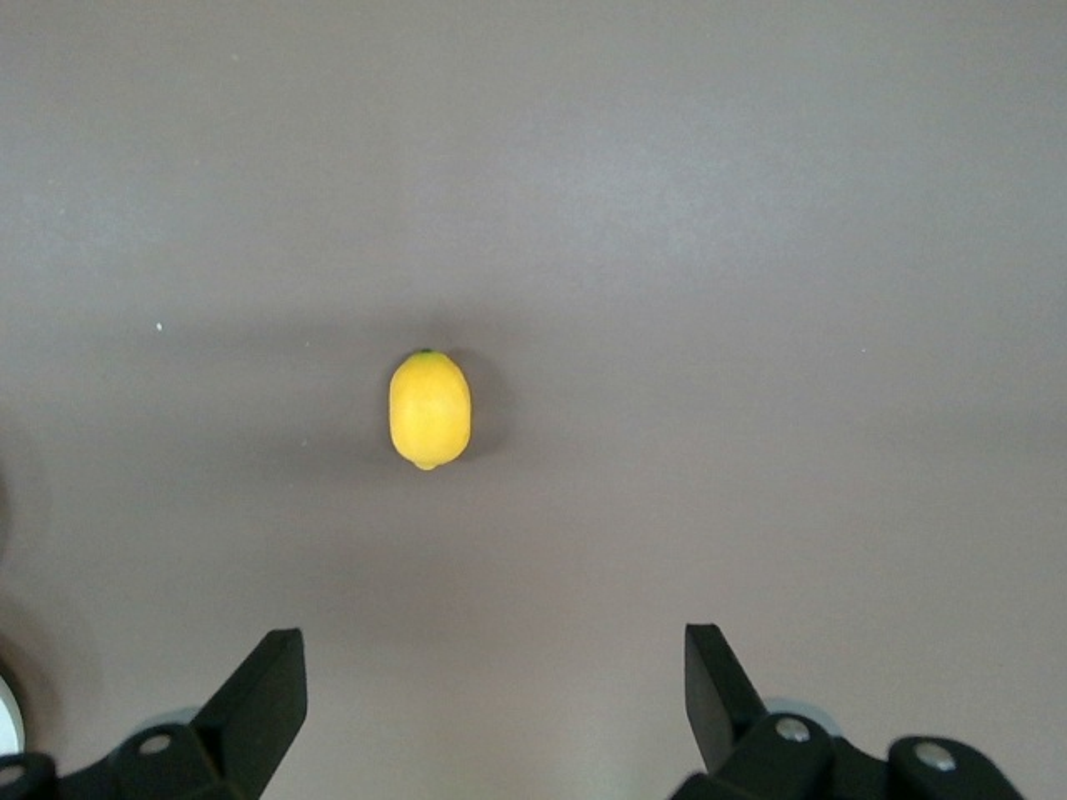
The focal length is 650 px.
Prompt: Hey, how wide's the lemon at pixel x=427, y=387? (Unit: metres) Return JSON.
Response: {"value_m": 0.058}

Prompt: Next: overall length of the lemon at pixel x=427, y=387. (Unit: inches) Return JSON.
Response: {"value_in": 3.5}

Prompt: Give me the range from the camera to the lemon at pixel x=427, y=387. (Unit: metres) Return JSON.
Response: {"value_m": 0.461}

